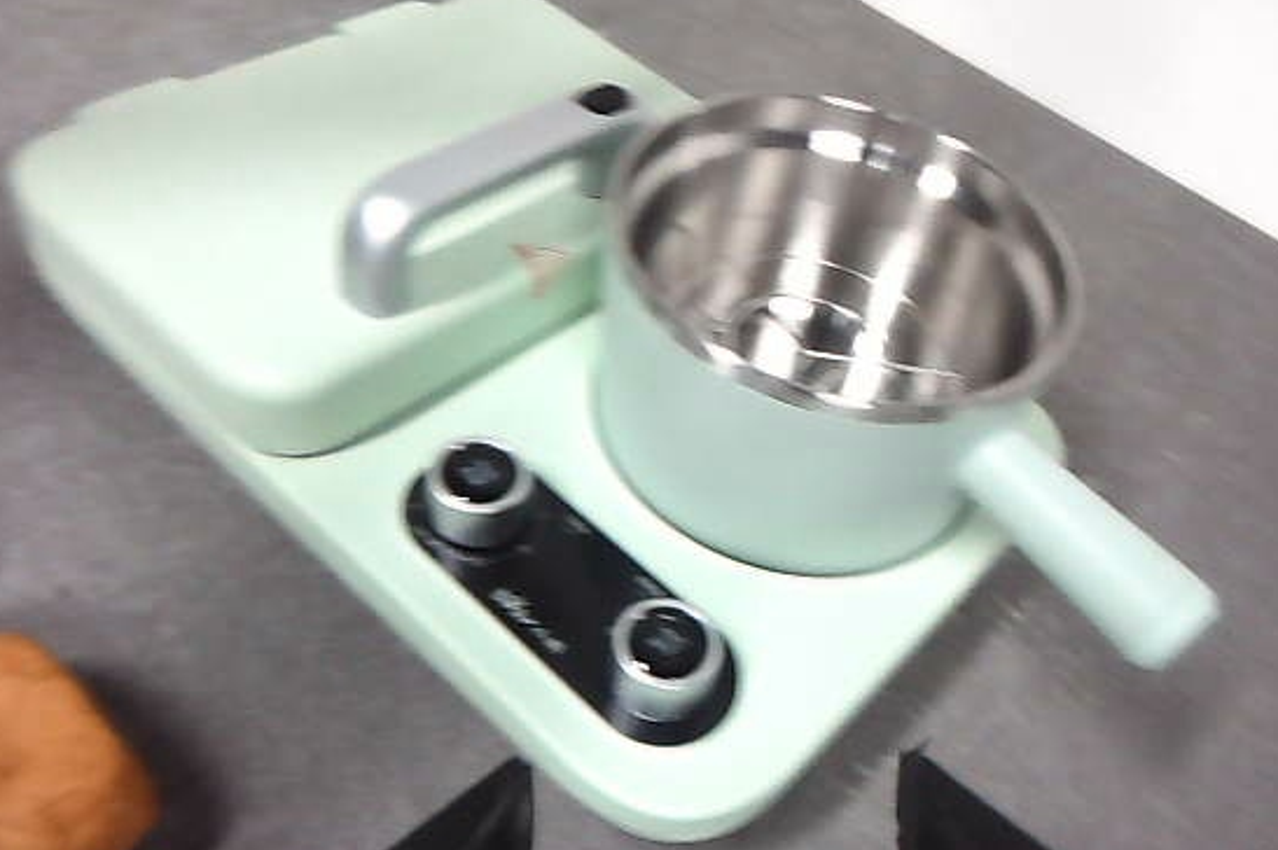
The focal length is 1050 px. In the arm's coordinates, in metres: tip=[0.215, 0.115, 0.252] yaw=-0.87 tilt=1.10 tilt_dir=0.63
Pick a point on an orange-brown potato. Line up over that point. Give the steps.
Orange-brown potato: pixel (52, 797)
Going straight down, the gripper lands: below the image
Gap right in the image ≈ -0.159 m
Gap up in the image ≈ 0.080 m
Image right, in the arm's axes = (cos(yaw), sin(yaw)) = (cos(-0.87), sin(-0.87)) = (0.645, -0.764)
Image up, in the arm's axes = (-sin(yaw), cos(yaw)) = (0.764, 0.645)
Move = gap right × image right + gap up × image up = -0.159 × (0.645, -0.764) + 0.080 × (0.764, 0.645) = (-0.041, 0.173) m
Goal = tip + move = (0.215, 0.115) + (-0.041, 0.173) = (0.174, 0.288) m
Length of the move = √((-0.041)² + 0.173²) = 0.178 m
Lined up before the move (within 0.02 m)? 0.178 ≥ 0.02, so no
